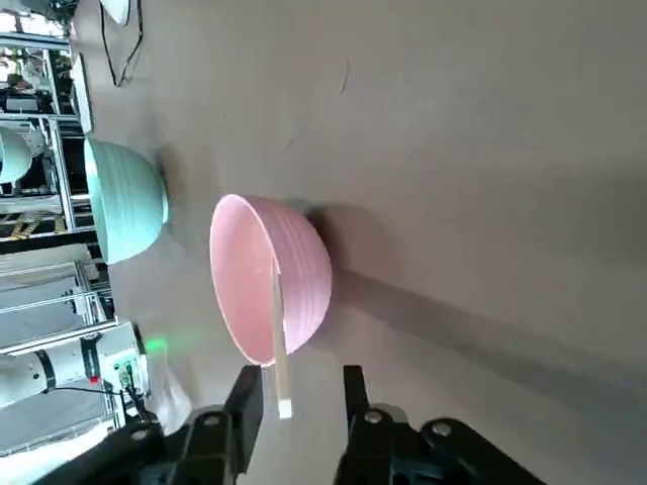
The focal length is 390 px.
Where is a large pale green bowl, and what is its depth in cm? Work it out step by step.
Pixel: (128, 201)
Edge pixels: (117, 145), (139, 252)
Apparent size = √((139 - 117)² + (252 - 145)²) = 109 px
Actual size ≈ 16.5 cm
Depth = focal length · actual size / apparent size = 390 · 16.5 / 109 = 59.0 cm
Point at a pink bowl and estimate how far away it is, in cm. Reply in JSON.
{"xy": [286, 241], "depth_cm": 23.1}
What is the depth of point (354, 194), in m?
0.246
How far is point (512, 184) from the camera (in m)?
0.162
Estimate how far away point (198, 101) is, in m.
0.449
